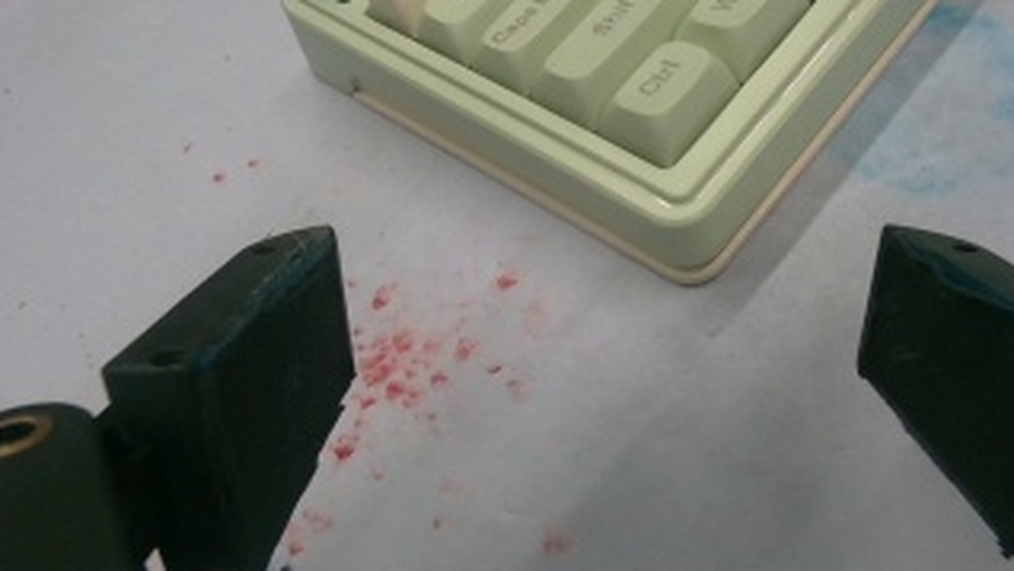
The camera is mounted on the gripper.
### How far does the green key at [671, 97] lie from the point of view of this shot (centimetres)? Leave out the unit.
12.5

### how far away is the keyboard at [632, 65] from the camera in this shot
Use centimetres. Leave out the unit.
13.5

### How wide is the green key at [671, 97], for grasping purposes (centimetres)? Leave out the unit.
2.2

